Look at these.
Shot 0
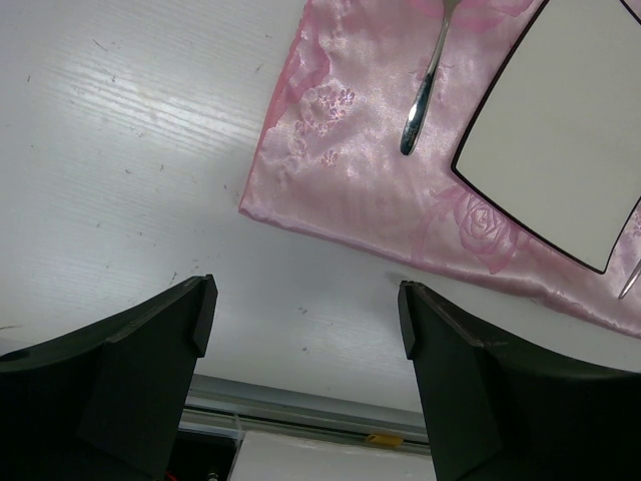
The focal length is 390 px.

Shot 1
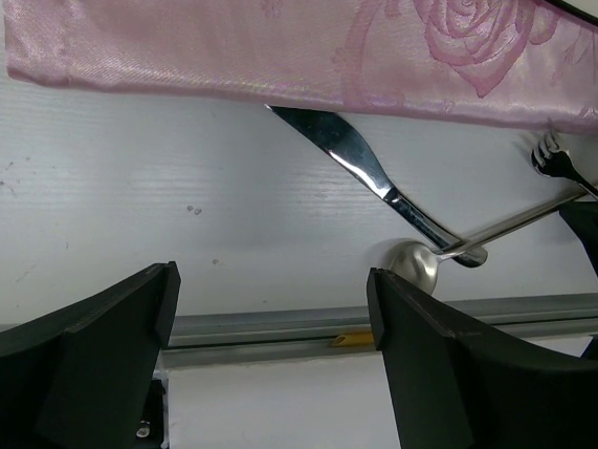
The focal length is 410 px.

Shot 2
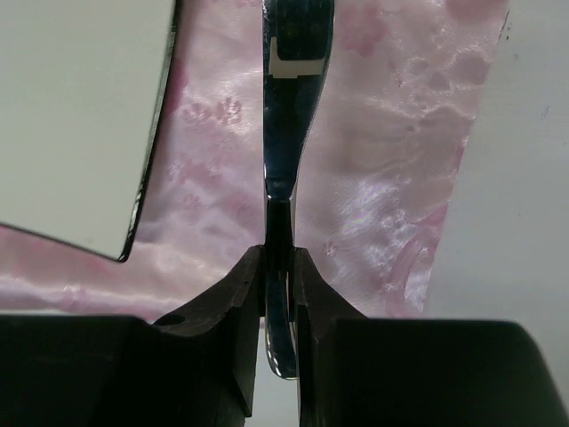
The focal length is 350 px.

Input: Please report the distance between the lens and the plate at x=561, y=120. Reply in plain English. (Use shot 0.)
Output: Along the camera's viewing axis, the plate at x=561, y=120 is 37.4 cm out.
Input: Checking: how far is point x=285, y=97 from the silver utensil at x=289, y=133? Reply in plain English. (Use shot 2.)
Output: The Euclidean distance from point x=285, y=97 to the silver utensil at x=289, y=133 measures 1.2 cm.
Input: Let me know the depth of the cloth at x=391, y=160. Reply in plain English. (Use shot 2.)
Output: The distance between the camera and the cloth at x=391, y=160 comes out to 19.5 cm.
